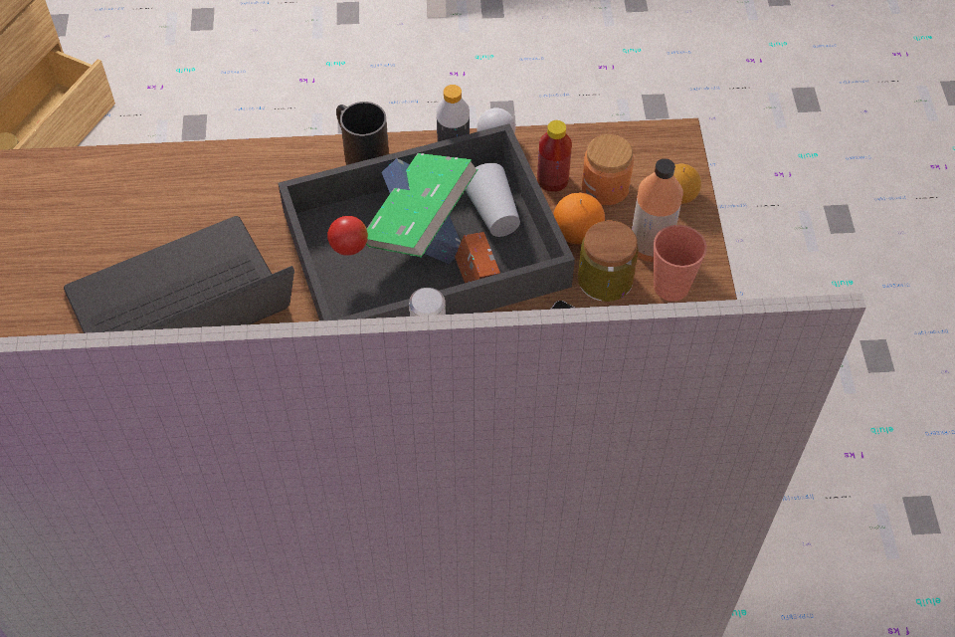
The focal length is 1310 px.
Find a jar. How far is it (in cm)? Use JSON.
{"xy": [608, 169], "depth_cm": 212.9}
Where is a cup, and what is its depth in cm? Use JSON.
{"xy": [493, 199], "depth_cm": 212.4}
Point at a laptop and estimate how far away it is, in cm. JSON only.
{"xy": [184, 285], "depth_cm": 209.6}
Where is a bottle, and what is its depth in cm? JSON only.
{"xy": [554, 157], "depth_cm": 215.0}
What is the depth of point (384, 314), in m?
1.995
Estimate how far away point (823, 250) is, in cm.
307.2
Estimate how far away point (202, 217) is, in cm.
218.9
